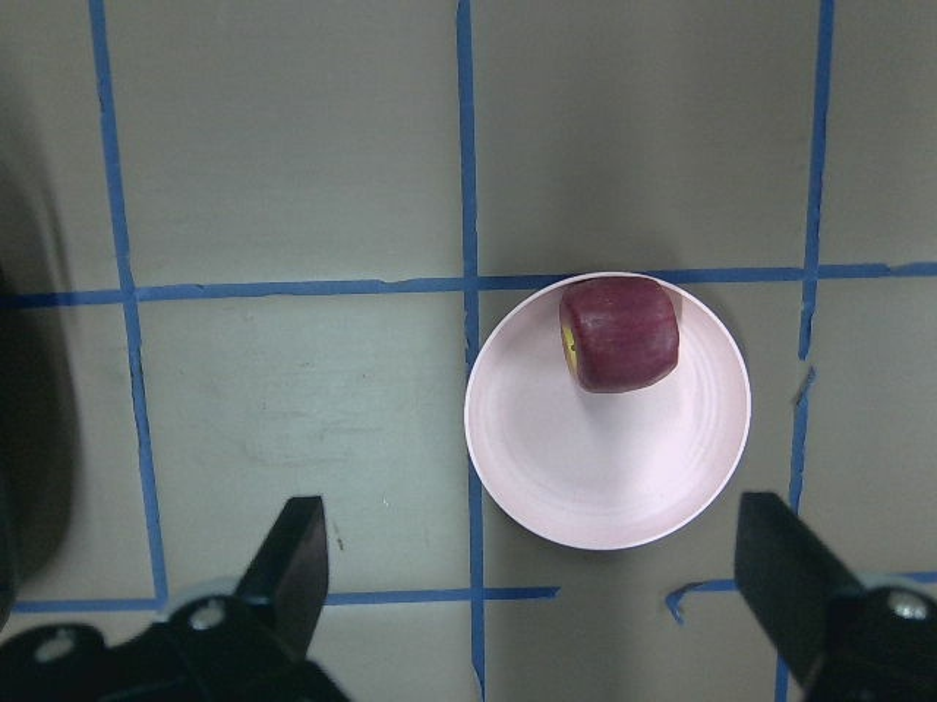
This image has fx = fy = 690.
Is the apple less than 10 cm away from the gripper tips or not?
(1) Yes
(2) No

(2) No

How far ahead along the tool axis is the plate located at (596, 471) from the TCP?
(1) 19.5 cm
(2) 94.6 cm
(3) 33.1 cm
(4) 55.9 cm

(3) 33.1 cm

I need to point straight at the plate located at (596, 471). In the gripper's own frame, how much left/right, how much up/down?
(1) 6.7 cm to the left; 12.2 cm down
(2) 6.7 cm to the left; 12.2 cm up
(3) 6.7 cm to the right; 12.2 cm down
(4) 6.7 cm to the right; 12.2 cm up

(3) 6.7 cm to the right; 12.2 cm down

